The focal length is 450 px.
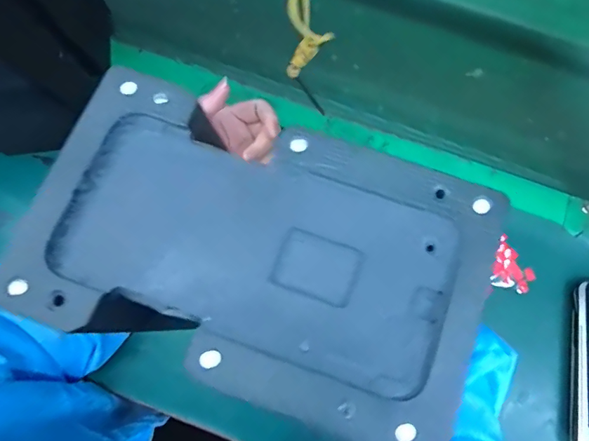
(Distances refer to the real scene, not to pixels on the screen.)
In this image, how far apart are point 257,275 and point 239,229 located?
2.2cm

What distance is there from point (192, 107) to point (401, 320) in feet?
0.426

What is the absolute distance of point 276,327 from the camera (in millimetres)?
185

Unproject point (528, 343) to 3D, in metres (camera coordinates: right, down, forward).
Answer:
(0.243, 0.127, 0.443)

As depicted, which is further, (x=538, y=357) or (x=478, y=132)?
(x=478, y=132)

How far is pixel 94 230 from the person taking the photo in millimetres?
203

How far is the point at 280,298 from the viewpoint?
187 mm

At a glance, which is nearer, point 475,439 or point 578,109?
point 475,439

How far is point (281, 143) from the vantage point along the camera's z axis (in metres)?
0.197

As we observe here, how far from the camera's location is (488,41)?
52.3 cm

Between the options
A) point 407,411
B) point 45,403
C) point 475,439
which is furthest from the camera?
point 45,403

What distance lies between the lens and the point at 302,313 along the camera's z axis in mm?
185

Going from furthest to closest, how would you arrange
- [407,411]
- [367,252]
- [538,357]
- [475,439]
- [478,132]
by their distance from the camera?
[478,132] → [538,357] → [475,439] → [367,252] → [407,411]

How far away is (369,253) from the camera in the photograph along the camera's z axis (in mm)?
187

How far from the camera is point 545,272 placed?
449mm

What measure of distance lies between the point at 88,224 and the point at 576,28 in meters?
0.688

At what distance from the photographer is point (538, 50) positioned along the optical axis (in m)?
0.522

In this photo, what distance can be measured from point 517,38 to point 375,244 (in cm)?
48.3

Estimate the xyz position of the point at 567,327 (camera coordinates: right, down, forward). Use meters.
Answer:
(0.276, 0.108, 0.426)

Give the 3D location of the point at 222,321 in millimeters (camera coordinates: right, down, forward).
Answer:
(-28, 40, 186)

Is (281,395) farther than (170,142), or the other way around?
(170,142)

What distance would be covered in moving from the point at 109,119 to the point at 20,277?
0.073 metres

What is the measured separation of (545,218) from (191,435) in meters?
0.452
